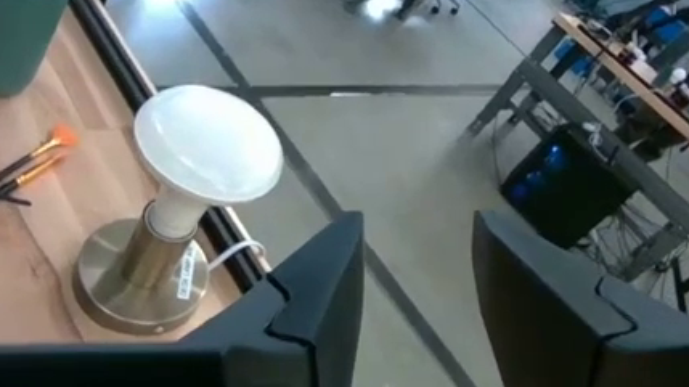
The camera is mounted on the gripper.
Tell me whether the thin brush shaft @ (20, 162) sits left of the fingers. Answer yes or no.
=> Yes
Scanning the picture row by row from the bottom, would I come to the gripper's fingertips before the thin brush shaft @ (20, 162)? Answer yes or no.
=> Yes.
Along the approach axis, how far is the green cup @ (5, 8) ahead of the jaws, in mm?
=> 315 mm in the pointing direction.
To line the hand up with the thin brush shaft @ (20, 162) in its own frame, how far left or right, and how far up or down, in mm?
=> It's 307 mm left and 106 mm down in the gripper's frame.
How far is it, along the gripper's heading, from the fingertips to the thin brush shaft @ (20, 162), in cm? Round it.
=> Around 30 cm to go.
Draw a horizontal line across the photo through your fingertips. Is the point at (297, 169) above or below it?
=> The point at (297, 169) appears above the fingertips in the photo.
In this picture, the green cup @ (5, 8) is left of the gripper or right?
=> From what I can see, left.
